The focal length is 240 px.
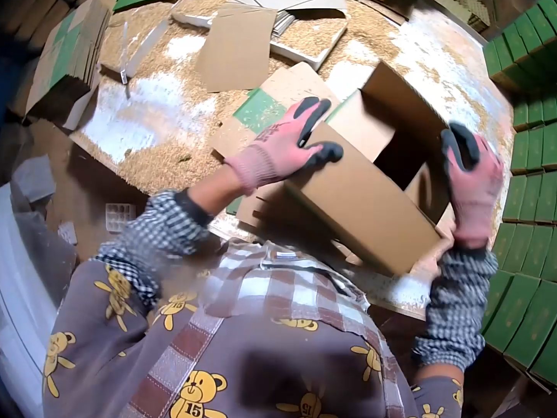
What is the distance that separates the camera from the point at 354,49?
57.7 centimetres

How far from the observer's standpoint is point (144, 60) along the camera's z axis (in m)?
0.572

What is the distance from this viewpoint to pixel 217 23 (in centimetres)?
50.4

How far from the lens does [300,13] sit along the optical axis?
0.492 m

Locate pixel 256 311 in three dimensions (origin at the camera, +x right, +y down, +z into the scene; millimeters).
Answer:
(-20, 85, 185)

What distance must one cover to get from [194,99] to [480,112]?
983 mm

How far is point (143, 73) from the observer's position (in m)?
0.582

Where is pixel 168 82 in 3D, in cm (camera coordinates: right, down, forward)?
(-34.7, -37.7, 58.9)

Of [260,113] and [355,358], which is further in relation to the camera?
[260,113]

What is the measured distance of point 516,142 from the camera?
545mm

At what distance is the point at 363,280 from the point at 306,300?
17.44 inches

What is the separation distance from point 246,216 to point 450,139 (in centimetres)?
44.2

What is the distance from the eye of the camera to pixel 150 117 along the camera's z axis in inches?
23.26

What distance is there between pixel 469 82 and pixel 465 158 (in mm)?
729

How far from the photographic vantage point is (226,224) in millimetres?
595

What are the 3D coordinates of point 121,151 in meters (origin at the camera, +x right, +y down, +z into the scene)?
(-0.489, -0.171, 0.595)

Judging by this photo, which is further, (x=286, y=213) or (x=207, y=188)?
(x=286, y=213)

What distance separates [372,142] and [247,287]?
0.255 metres

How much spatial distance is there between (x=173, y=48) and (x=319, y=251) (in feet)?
2.526

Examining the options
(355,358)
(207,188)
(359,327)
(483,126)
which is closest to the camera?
(355,358)

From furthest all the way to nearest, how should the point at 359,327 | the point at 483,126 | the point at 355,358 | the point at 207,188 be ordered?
the point at 483,126
the point at 207,188
the point at 359,327
the point at 355,358

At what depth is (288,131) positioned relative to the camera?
0.917ft
